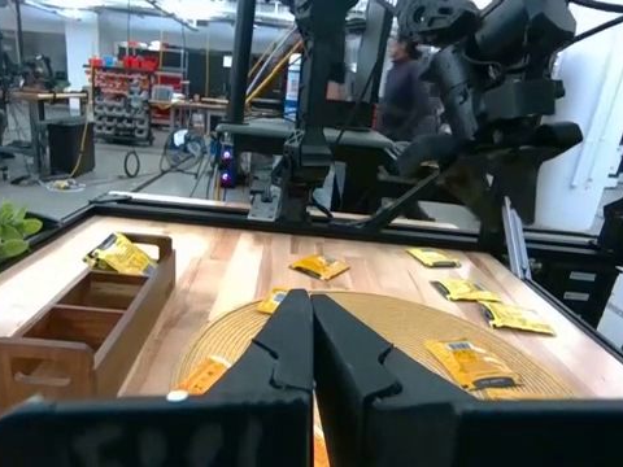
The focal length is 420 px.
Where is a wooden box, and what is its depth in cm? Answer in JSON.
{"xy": [66, 358], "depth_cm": 30.2}
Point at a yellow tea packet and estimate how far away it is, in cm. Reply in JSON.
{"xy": [319, 266], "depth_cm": 66.1}
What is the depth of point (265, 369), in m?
0.066
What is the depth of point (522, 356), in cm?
46.8
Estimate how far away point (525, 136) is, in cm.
42.5
